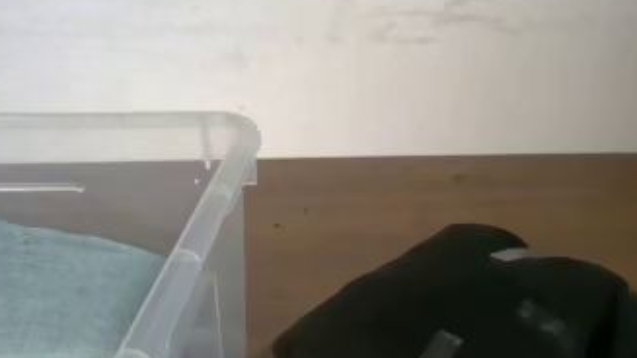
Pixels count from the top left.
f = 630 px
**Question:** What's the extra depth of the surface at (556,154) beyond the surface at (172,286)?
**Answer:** ~16.1 in

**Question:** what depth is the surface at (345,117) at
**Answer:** ~24.2 in

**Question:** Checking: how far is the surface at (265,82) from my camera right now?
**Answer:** ~23.8 in

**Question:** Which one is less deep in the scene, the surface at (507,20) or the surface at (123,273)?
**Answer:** The surface at (123,273)

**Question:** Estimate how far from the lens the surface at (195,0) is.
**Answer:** ~22.6 in

